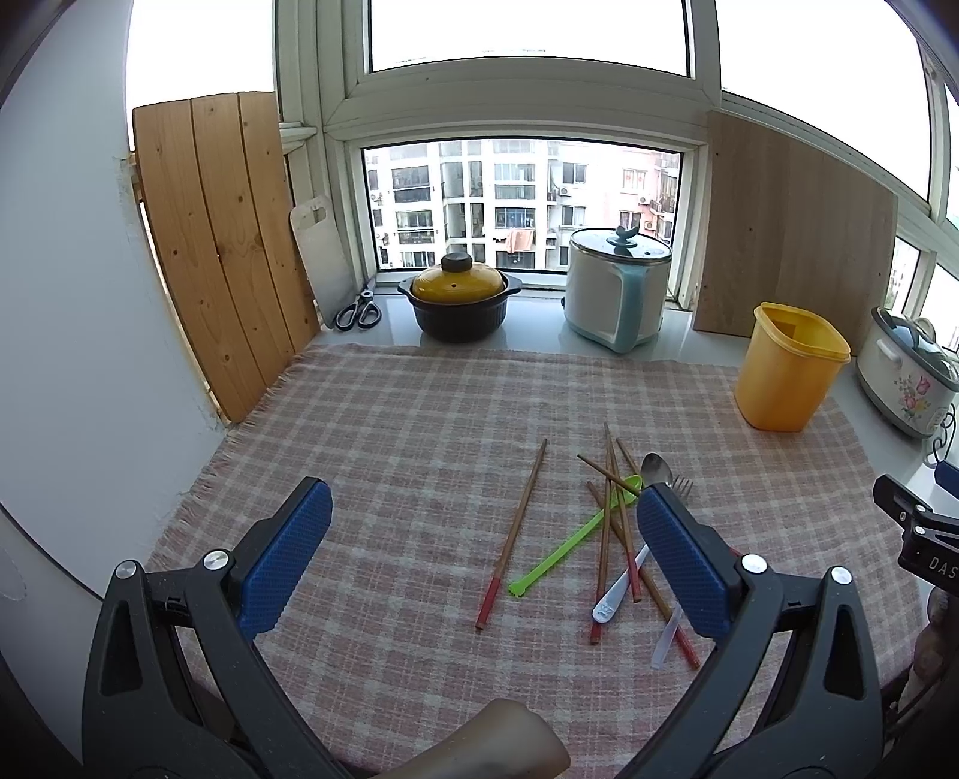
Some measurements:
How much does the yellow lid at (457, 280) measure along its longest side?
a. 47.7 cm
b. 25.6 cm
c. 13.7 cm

c. 13.7 cm

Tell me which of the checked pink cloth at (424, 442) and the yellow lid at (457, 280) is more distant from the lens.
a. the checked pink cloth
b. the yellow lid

b. the yellow lid

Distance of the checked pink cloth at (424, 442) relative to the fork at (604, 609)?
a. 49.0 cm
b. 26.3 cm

b. 26.3 cm

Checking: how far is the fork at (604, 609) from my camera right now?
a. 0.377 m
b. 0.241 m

b. 0.241 m

